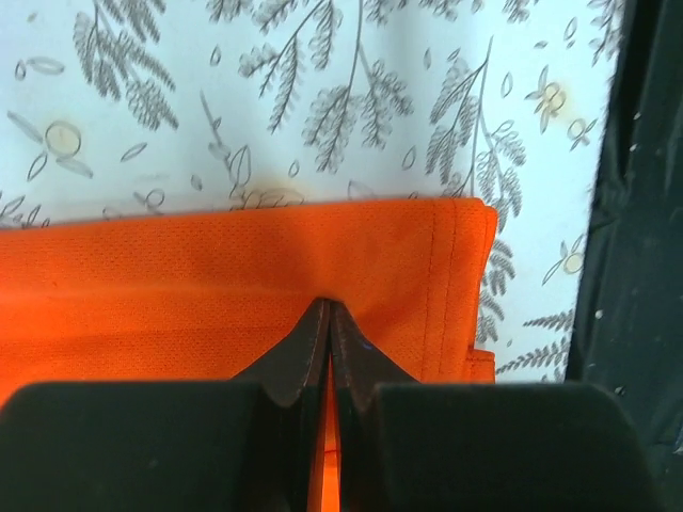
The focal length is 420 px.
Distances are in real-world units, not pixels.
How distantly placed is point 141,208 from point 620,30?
157 mm

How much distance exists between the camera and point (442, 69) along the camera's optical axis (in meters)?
0.124

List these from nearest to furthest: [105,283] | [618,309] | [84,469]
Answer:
[84,469] → [105,283] → [618,309]

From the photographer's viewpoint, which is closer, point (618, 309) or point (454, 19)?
point (454, 19)

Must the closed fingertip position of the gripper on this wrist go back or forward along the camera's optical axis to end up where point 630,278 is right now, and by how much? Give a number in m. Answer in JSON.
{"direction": "forward", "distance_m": 0.020}

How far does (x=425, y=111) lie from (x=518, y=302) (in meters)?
0.085

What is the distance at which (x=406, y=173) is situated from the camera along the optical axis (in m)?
0.135

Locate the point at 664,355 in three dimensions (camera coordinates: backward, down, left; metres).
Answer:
(-0.191, 0.044, -0.153)

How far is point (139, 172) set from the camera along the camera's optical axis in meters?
0.122

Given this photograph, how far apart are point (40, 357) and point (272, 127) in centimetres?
10.8

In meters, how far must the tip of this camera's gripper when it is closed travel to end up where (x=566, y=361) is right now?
0.113

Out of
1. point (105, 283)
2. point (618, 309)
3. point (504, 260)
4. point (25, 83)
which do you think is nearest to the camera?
point (25, 83)

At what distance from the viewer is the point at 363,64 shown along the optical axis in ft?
0.393

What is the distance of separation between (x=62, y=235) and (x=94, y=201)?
14mm

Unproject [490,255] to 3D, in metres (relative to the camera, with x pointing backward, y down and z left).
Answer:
(-0.153, -0.002, -0.058)

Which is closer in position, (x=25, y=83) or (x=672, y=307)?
(x=25, y=83)

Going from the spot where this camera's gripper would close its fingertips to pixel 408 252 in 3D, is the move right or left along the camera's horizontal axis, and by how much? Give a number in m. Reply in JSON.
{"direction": "right", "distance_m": 0.027}

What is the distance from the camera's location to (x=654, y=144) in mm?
146

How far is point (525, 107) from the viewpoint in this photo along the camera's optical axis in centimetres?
13.2

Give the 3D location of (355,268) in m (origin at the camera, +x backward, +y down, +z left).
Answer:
(-0.141, 0.003, -0.008)

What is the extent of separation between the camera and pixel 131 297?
13.3 centimetres

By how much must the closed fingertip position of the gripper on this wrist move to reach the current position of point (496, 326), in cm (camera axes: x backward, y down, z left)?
(-1.9, 0.9, -6.7)

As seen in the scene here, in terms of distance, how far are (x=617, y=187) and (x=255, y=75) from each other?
0.132 metres

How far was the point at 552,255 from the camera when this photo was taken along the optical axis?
158mm

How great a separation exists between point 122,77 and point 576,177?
14.8 cm

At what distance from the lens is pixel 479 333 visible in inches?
6.62

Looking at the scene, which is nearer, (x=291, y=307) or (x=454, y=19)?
(x=454, y=19)
